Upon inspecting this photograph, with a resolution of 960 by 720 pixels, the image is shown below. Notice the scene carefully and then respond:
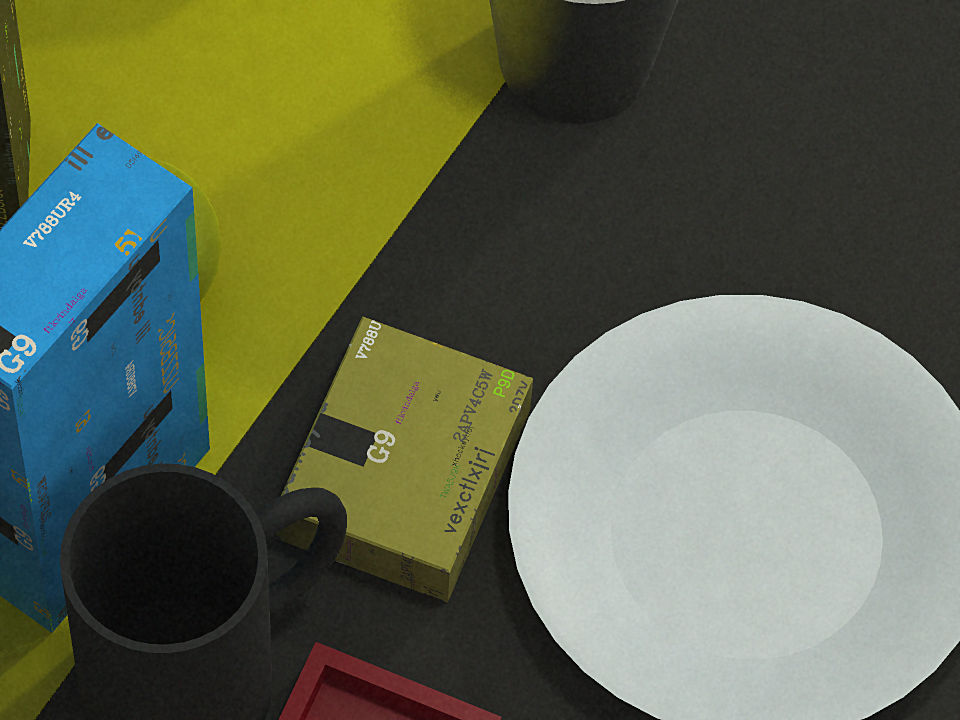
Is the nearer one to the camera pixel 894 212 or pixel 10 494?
pixel 10 494

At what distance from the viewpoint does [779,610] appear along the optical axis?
143.0cm

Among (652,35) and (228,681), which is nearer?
(228,681)

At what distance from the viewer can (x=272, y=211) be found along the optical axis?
1498 mm

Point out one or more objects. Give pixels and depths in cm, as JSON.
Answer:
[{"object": "box", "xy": [92, 350], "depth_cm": 128.7}]

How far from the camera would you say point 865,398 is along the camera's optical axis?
1458 millimetres

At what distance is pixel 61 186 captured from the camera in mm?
1276

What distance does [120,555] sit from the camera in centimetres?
137.5

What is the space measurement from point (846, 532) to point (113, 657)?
0.934ft

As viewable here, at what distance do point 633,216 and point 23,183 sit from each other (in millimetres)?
226

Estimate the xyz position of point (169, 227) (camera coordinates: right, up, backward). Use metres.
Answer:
(-0.099, 0.042, -1.282)

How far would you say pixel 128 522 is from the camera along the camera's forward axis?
1355 mm

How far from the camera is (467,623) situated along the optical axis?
1.43 meters

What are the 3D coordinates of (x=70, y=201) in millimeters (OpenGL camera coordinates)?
(-129, 50, -1274)

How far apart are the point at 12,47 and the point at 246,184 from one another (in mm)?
119

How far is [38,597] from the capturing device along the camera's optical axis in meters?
1.40

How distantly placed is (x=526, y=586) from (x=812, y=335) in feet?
0.48
